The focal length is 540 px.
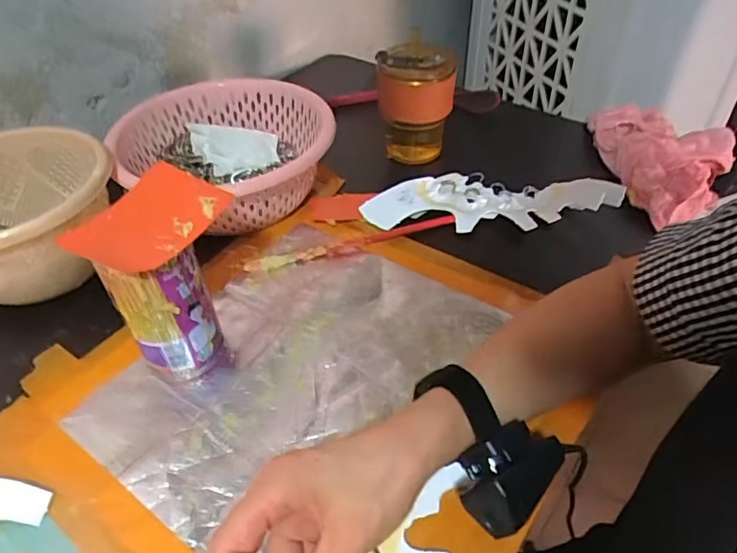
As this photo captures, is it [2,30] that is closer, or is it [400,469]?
[400,469]

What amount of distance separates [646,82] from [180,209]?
0.684 m

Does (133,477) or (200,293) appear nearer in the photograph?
(133,477)

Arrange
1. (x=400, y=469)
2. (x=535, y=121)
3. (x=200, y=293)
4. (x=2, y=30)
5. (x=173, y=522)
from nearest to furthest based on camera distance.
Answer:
1. (x=400, y=469)
2. (x=173, y=522)
3. (x=200, y=293)
4. (x=2, y=30)
5. (x=535, y=121)

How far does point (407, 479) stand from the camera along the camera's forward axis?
28.2 centimetres

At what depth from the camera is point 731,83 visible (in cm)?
70.8

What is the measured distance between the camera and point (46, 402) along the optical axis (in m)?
0.412

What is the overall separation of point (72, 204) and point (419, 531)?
0.373 metres

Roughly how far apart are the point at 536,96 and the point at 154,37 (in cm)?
59.3

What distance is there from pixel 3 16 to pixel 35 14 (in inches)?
1.09

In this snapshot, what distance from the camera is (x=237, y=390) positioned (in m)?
0.417

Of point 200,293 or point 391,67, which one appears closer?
point 200,293

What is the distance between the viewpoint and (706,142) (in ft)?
1.917

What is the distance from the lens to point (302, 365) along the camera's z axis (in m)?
0.431

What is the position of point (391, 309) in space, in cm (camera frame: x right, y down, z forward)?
(2.1, 3.0, 47.6)

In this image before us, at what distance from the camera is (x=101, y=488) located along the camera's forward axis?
1.184 ft

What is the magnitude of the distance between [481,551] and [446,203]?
341 mm

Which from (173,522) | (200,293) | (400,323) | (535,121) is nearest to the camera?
(173,522)

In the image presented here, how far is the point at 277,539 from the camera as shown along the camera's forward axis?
11.62 inches

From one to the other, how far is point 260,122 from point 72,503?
0.433 metres

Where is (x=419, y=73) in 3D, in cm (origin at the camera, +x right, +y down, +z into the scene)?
(5.2, -20.9, 55.3)

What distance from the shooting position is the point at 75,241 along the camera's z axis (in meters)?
0.357

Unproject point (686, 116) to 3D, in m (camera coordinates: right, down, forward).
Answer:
(0.432, -0.217, 0.731)
